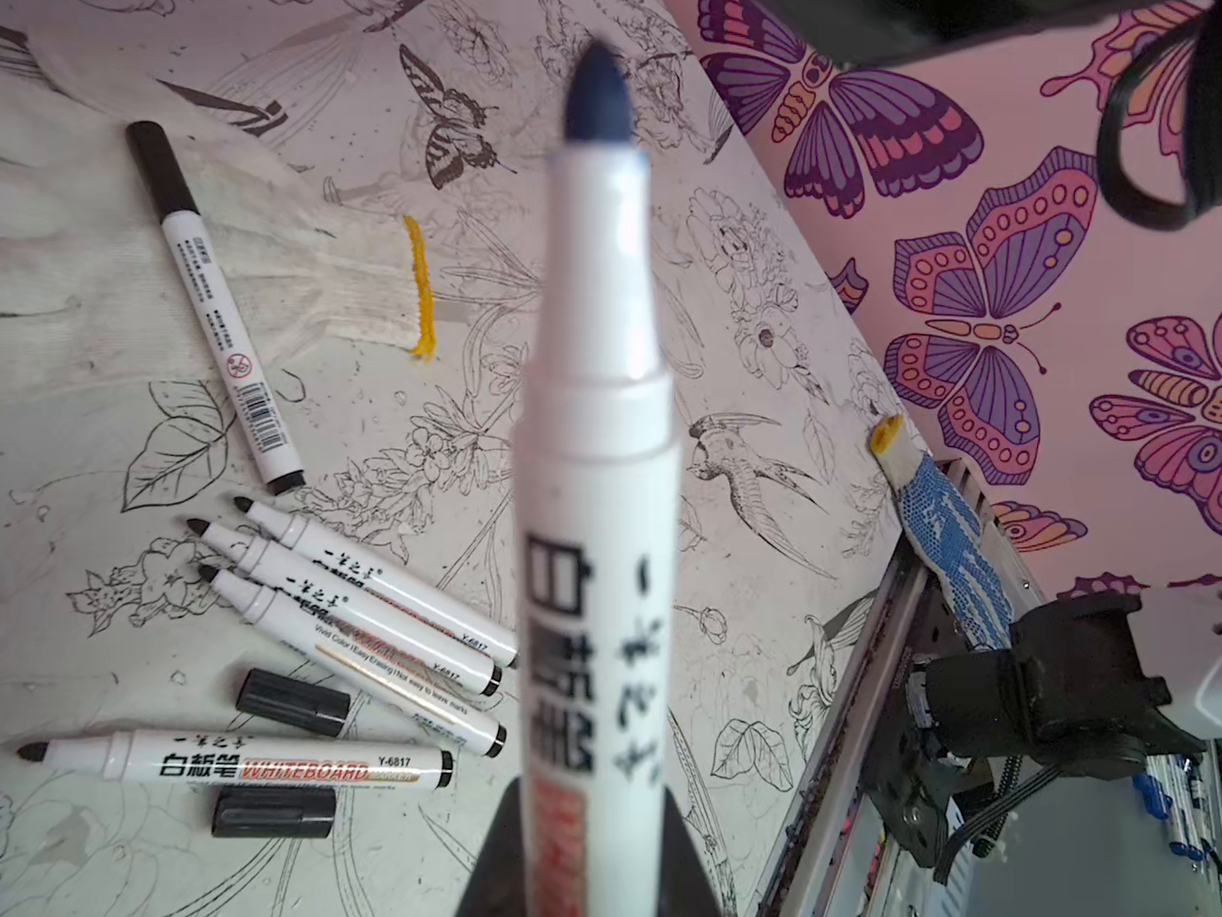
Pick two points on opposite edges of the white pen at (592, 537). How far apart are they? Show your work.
Real size ≈ 1.3 cm
Endpoints: (517, 537), (675, 537)
Apparent size = 675 - 517 = 158 px
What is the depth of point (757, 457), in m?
0.452
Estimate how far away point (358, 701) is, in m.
0.237
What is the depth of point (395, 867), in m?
0.226
